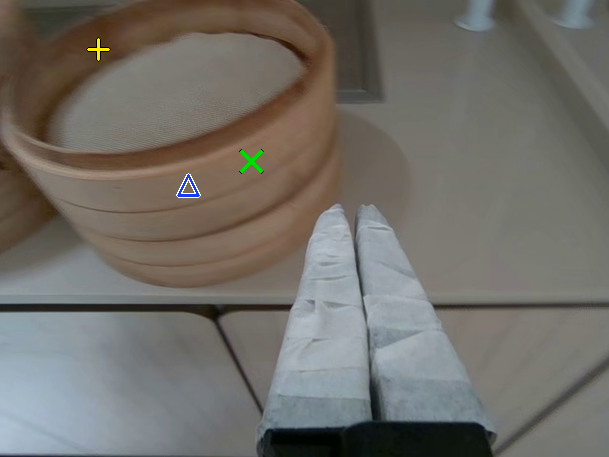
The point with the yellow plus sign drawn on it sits 0.415m from the camera.
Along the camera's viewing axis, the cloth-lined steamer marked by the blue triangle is 0.267m out.
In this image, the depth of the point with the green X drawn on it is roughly 0.276m.
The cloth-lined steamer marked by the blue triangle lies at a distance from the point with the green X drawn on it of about 0.045m.
